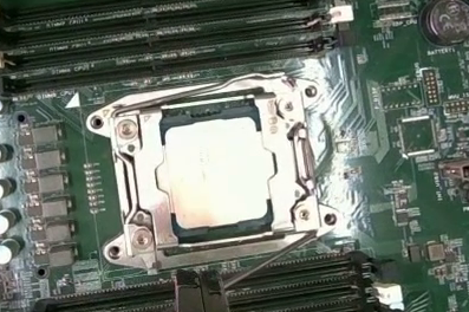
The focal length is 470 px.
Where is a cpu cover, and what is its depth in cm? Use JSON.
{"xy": [135, 194], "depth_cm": 19.6}
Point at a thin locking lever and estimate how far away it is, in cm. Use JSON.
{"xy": [273, 258], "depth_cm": 20.0}
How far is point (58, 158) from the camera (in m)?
0.193
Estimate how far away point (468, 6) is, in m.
0.204
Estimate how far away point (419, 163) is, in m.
0.206
